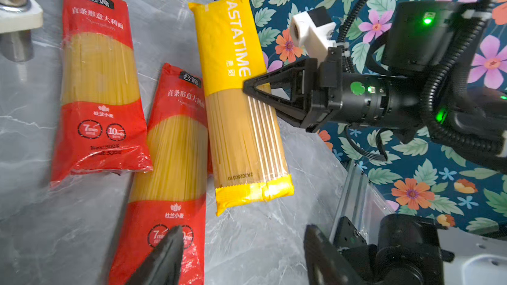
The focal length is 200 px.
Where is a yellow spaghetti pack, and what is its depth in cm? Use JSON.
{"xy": [250, 169], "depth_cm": 22.1}
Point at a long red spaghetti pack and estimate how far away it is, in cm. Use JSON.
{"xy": [102, 126], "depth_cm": 22.1}
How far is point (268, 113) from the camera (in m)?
0.25
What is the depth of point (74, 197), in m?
0.20
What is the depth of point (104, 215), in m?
0.21
